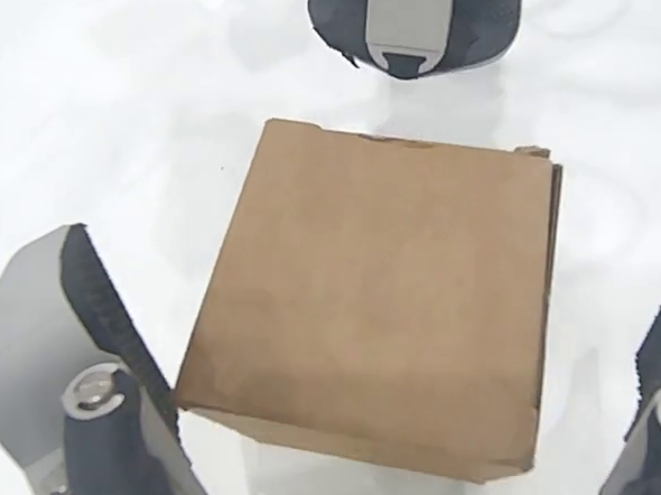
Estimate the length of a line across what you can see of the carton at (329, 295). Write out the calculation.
Actual span ≈ 7.9 cm
Edge pixels: (210, 282), (546, 321)
Apparent span = √((546 - 210)² + (321 - 282)²) = 338 px
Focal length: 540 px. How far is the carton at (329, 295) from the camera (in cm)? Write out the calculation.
Distance from the camera = focal length × actual span / apparent span = 540 × 7.9 / 338 = 12.6 cm
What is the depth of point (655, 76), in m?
0.263
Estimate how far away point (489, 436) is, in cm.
11.3
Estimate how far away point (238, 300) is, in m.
0.126
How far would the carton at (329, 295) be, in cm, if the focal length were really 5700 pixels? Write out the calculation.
Distance from the camera = focal length × actual span / apparent span = 5700 × 7.9 / 338 = 133.2 cm
